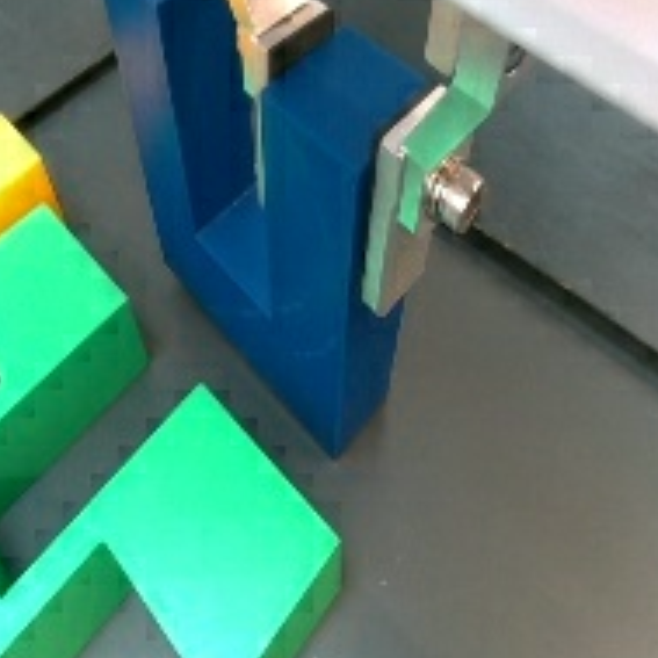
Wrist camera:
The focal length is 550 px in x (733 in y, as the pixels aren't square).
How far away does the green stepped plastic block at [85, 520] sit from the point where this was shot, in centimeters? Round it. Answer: 15 centimeters
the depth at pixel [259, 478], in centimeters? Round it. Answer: 16 centimeters
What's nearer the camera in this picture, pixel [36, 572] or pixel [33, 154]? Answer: Pixel [36, 572]
